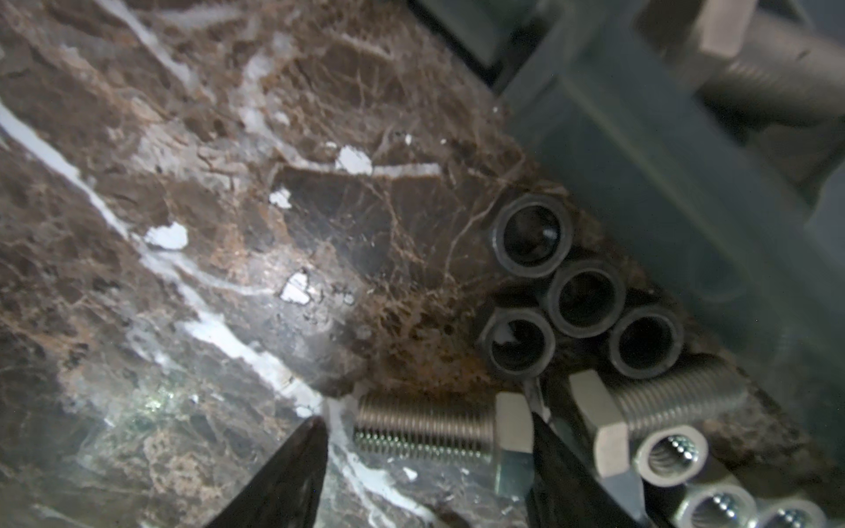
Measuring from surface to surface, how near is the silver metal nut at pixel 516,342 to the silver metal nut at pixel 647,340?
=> 14 mm
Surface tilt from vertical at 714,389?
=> 61°
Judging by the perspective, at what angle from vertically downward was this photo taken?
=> 14°
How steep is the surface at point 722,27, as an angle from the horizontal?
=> 10°
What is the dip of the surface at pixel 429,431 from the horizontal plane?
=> 29°
